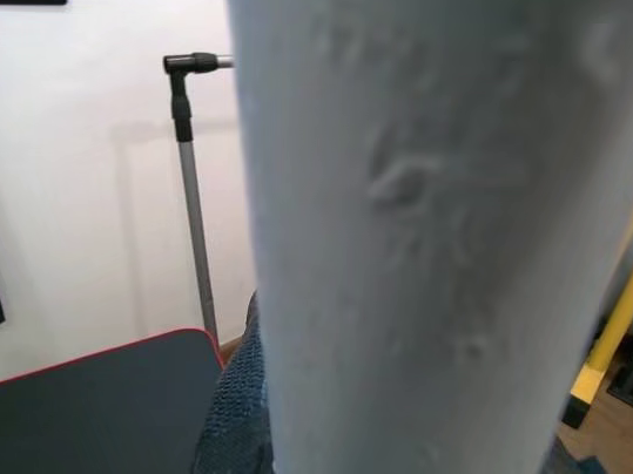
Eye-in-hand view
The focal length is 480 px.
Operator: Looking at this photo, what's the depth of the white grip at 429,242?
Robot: 4.4 centimetres
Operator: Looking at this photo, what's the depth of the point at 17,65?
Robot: 64.8 centimetres
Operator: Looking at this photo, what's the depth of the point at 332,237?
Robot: 4.7 centimetres
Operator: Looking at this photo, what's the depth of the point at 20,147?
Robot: 70.0 centimetres
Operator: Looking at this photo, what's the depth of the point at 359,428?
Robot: 5.3 centimetres
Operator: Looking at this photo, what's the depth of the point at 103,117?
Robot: 76.2 centimetres
